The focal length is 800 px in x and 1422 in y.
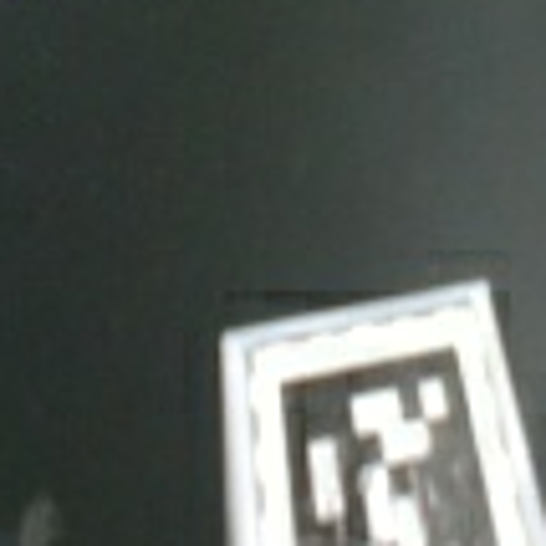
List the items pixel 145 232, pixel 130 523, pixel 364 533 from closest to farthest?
pixel 364 533 < pixel 130 523 < pixel 145 232

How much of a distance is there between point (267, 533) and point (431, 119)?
0.258 feet

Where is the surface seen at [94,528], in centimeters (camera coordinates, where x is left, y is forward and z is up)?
(2.4, 11.3, -1.9)

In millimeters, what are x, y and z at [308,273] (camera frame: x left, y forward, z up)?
(-6, 130, 0)

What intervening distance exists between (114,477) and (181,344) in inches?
0.60

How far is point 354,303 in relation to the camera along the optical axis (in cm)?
12.8

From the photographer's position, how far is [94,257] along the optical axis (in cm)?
13.2

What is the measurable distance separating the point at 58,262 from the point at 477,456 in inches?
2.93

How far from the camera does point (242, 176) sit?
5.47 inches

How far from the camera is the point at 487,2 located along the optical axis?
0.520ft

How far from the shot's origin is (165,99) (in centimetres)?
14.6

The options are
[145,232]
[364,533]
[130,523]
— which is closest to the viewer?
[364,533]

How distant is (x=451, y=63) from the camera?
5.96 inches

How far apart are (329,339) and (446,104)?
69 mm

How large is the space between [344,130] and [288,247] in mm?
20

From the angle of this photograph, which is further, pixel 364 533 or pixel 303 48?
pixel 303 48

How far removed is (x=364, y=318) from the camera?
8.8 centimetres

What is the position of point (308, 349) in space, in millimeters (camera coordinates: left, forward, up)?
(-4, 86, -5)

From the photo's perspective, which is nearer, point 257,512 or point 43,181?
point 257,512

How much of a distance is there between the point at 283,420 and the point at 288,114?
67 mm

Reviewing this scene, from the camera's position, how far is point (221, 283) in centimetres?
13.0

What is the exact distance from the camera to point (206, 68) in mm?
149

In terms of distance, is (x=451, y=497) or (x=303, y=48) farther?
(x=303, y=48)
